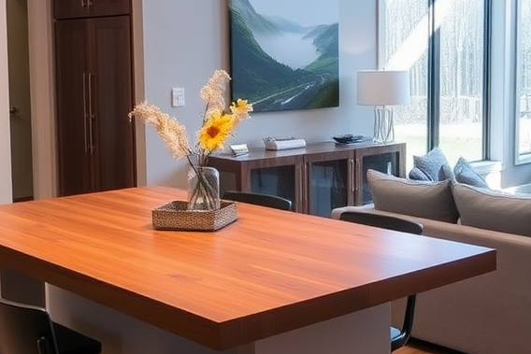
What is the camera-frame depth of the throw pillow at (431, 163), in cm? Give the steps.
Edge pixels: (413, 167), (451, 167)
Actual size parallel to the image plane ≈ 23.1 cm
Size in pixels = 451 − 413 = 38 px
Focal length ≈ 860 px
Distance = focal length × actual size / size in pixels = 860 × 23.1 / 38 = 522.8 cm
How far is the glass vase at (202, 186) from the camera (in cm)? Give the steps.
Edge pixels: (204, 166), (204, 211)
Actual size parallel to the image plane ≈ 13.4 cm
Size in pixels = 211 − 166 = 45 px
Distance = focal length × actual size / size in pixels = 860 × 13.4 / 45 = 256.1 cm
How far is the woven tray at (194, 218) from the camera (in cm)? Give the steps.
Edge pixels: (151, 215), (237, 217)
Actual size parallel to the image plane ≈ 24.8 cm
Size in pixels = √((237 − 151)² + (217 − 215)²) = 86 px
Distance = focal length × actual size / size in pixels = 860 × 24.8 / 86 = 248.0 cm
